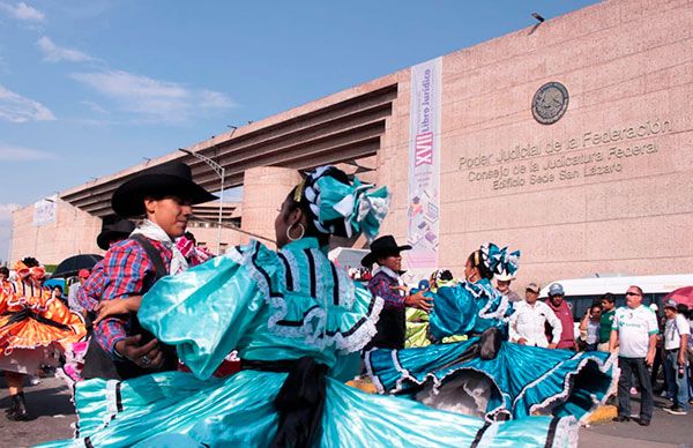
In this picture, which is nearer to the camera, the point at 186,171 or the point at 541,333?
the point at 186,171

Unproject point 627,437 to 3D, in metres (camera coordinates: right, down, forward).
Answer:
(3.42, 2.59, 8.42)

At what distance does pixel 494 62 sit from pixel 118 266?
25.5 m

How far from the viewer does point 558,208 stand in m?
24.3

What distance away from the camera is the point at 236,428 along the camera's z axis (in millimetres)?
2570

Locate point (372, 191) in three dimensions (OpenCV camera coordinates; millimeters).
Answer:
(130, -164, 3461)

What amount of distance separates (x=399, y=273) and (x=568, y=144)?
59.8 ft

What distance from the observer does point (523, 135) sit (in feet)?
84.2

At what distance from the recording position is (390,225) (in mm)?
30375

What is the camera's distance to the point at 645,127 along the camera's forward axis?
22156 millimetres

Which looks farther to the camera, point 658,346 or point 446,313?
point 658,346

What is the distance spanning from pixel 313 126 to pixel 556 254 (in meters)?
16.3

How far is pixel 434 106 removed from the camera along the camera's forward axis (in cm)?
2927

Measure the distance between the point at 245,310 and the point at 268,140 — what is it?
38.3 meters

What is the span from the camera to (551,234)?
2439cm

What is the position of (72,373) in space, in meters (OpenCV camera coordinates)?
(-1.73, 0.95, 4.38)

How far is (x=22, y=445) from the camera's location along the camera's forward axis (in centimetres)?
662

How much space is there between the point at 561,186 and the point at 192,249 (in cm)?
2125

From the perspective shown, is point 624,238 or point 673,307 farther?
point 624,238

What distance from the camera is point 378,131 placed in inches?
1315

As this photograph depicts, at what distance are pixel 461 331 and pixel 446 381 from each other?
683 mm

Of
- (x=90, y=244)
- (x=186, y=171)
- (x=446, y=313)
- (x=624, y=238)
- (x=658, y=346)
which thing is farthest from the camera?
(x=90, y=244)

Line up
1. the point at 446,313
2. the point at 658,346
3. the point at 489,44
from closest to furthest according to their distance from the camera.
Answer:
1. the point at 446,313
2. the point at 658,346
3. the point at 489,44
